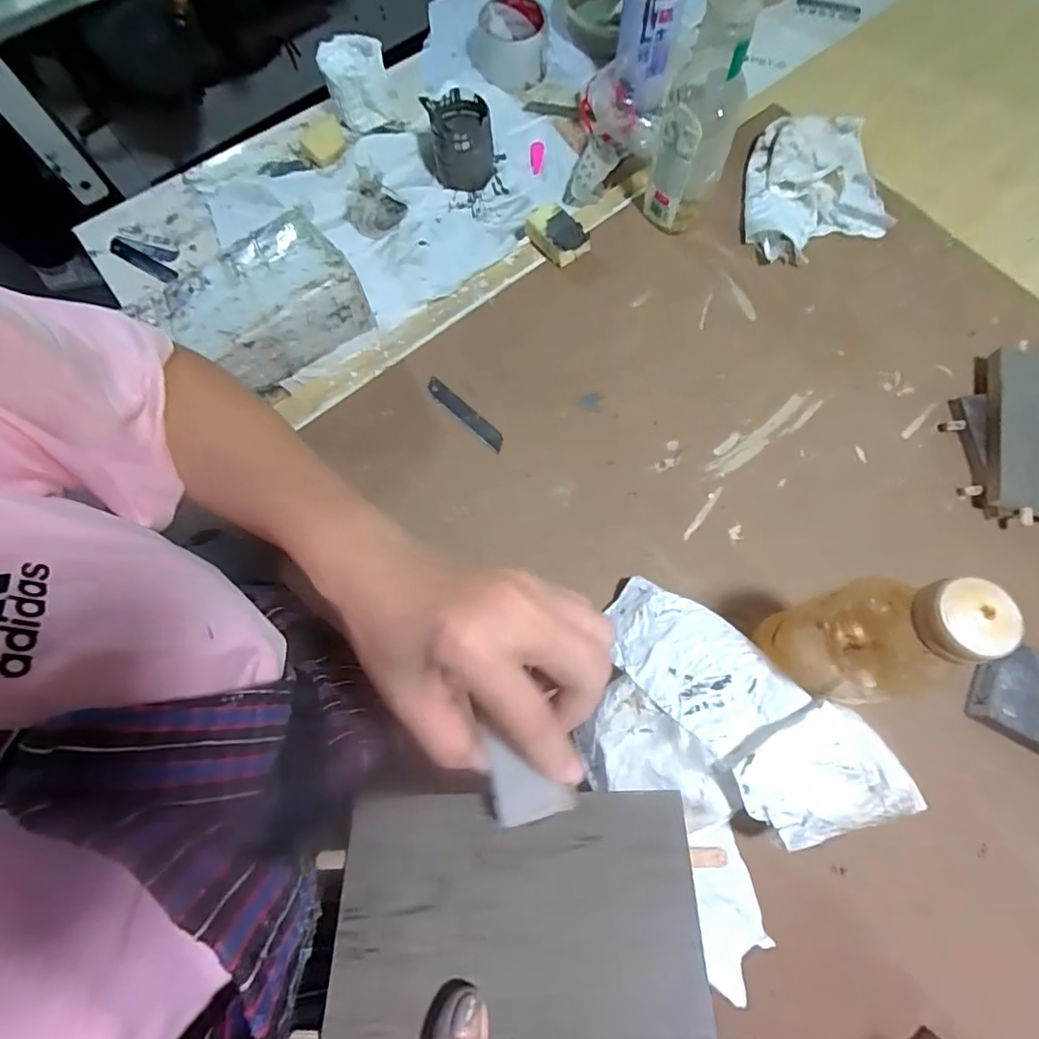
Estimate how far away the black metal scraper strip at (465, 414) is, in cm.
51.4
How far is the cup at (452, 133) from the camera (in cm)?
60.0
